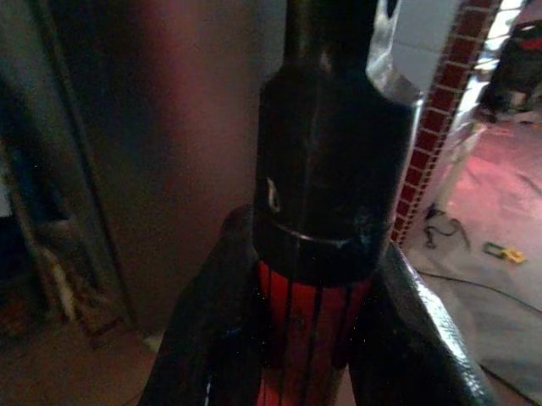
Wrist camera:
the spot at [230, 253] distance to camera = 6.7 cm
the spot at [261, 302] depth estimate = 6.7 cm
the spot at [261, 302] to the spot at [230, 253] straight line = 1.1 cm
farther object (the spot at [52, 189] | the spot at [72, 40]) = the spot at [52, 189]
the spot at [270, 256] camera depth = 6.1 cm
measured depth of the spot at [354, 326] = 6.7 cm
